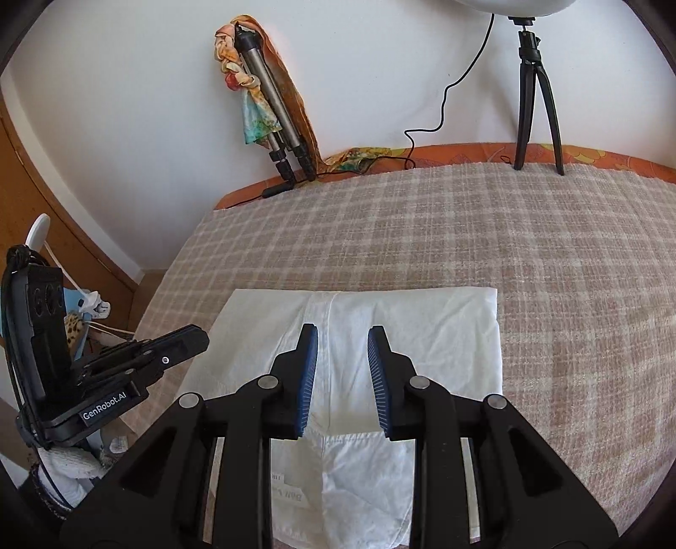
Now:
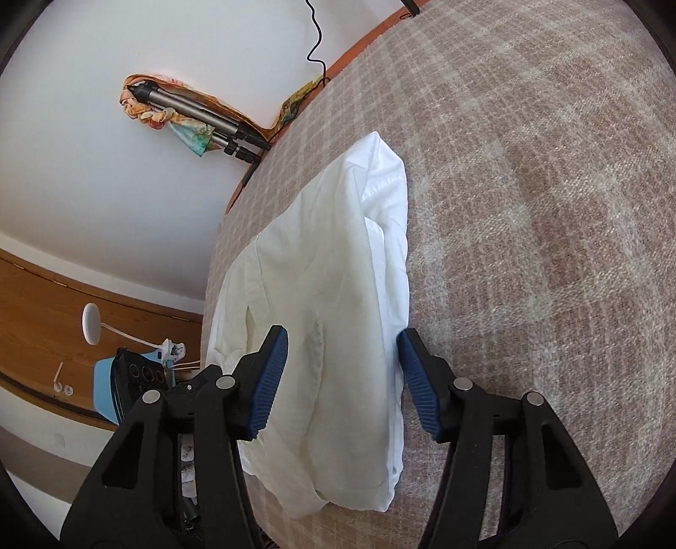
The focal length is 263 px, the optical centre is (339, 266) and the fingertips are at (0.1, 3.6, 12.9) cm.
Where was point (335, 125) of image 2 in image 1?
[421, 225]
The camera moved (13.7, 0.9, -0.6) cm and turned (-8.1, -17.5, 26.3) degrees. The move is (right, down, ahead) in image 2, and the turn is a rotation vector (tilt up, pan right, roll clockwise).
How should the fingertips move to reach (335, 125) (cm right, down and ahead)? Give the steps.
In image 1: (421, 225)
Lens distortion: large, but it has little effect on this depth
Without the rotation = (421, 225) rotated by (8.1, 17.5, -26.3) degrees = (482, 118)
Parallax in x = 482 - 335 = 147 px
Pixels from centre = 482 - 339 = 143 px
Depth = (focal length · move right - pixels from centre · move ahead) / parallax = (263 · 13.7 - 143 · (-0.6)) / 147 = (3603.1 - (-85.8)) / 147 = 3688.9 / 147 = 25.1 cm
Right of the camera ≈ -0.4 cm
Down from the camera ≈ -15.0 cm
From the fingertips = (right, down, depth) - fingertips = (-0.4, -15.0, 25.1) - (0.1, 3.6, 12.9) = (-0.5, -18.6, 12.2) cm
Between the fingers? no
